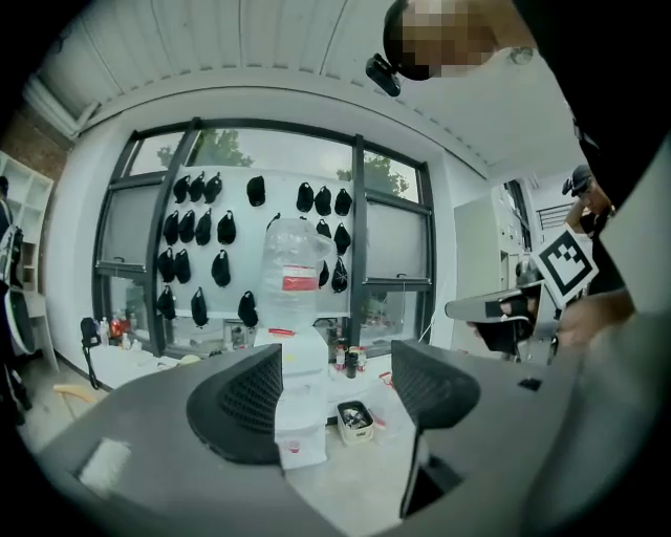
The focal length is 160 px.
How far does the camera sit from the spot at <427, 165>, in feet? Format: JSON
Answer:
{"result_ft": 5}
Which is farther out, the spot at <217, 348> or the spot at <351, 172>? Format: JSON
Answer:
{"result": "spot at <351, 172>"}
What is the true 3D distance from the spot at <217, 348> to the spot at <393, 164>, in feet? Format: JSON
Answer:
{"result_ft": 8}
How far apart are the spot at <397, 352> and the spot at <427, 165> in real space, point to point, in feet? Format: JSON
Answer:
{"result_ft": 7}
